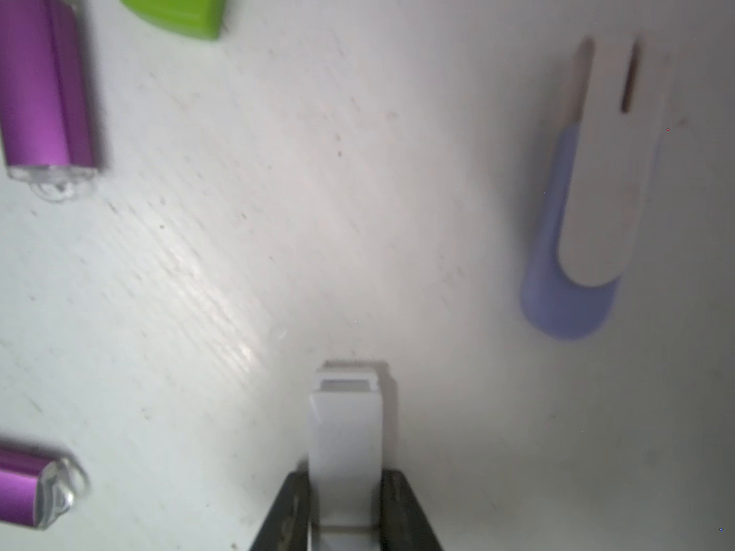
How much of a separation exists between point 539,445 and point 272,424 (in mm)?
68

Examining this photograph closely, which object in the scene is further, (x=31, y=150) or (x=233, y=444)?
(x=233, y=444)

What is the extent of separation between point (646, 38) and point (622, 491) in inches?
3.90

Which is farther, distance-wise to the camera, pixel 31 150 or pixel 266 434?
pixel 266 434

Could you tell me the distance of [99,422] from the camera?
0.275 ft

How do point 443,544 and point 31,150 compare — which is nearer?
point 31,150

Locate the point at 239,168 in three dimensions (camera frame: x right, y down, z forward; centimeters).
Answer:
(-2.8, -2.2, 7.6)

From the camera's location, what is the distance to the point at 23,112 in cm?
6.6

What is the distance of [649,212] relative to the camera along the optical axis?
0.085m

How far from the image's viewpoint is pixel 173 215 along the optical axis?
0.077 meters

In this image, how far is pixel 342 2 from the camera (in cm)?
7.3

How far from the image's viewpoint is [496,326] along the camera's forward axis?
0.286ft

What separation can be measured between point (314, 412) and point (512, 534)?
0.065 metres

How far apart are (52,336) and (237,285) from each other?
0.048 meters

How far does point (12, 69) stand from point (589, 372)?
0.139 m

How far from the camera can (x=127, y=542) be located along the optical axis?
0.296 ft

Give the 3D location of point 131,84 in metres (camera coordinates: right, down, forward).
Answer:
(-0.050, -0.038, 0.072)

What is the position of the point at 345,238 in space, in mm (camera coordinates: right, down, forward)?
(-5, -8, 81)

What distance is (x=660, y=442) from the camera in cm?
9.5

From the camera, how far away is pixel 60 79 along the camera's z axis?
66 mm

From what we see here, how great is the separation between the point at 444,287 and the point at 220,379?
0.192 feet
